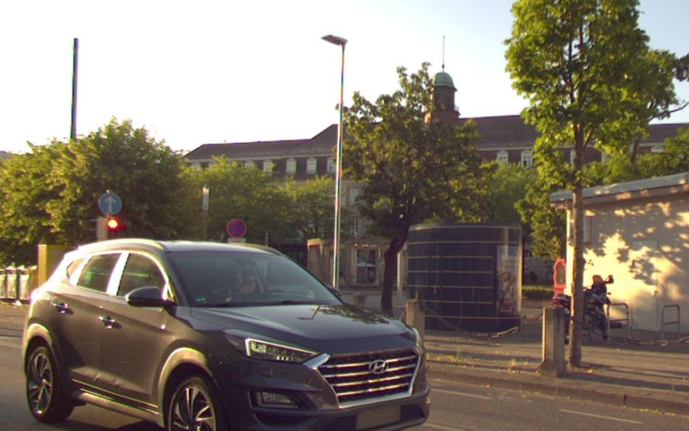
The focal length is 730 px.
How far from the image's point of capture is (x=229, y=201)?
78235 mm

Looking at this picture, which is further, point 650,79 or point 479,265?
point 479,265

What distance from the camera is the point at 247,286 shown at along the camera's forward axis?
6810 mm

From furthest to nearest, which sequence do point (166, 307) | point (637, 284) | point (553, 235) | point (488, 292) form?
point (553, 235)
point (637, 284)
point (488, 292)
point (166, 307)

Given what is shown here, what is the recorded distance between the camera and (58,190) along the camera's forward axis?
3135 cm

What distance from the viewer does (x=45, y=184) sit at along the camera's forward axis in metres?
32.7

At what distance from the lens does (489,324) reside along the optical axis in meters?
17.5

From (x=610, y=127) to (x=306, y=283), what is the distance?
6.53 m

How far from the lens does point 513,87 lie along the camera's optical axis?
11.0 metres

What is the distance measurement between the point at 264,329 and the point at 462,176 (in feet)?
60.6

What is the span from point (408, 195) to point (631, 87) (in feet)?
35.4

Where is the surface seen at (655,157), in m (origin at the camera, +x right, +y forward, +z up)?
(12.64, 28.28, 2.30)

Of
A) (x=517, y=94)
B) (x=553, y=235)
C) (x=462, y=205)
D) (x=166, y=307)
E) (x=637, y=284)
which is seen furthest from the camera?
(x=553, y=235)

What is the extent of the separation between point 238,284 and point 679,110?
23.8 meters

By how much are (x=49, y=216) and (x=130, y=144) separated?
611cm

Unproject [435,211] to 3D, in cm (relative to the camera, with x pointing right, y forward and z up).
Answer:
(278, 2196, 10)

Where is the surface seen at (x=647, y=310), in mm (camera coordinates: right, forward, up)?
(8224, 18787, -2493)

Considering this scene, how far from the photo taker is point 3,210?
33327 millimetres

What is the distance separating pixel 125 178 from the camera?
95.6 feet

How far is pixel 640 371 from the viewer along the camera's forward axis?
10564 mm

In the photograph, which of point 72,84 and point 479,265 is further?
point 72,84

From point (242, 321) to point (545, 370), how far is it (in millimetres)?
6546

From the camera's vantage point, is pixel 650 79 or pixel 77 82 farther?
pixel 77 82
